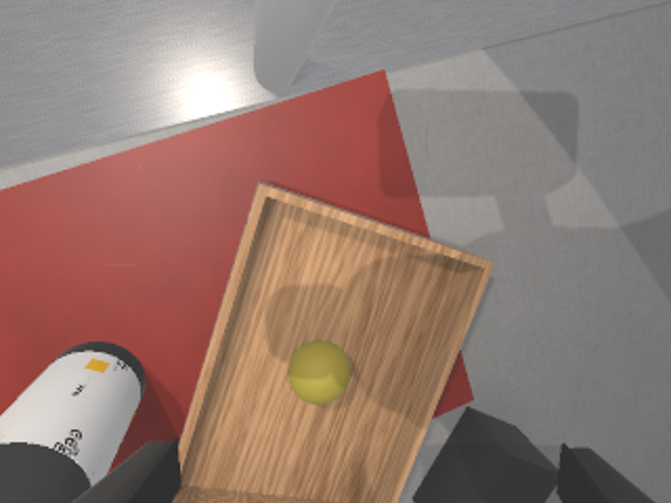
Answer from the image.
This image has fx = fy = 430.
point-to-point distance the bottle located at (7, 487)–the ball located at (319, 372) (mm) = 153
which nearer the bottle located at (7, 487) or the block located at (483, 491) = bottle
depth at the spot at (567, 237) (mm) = 334
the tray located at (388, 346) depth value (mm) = 320
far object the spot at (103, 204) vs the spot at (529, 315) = spot at (529, 315)
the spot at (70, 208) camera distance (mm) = 266
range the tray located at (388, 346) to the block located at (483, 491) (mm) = 123
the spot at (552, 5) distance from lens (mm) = 1078
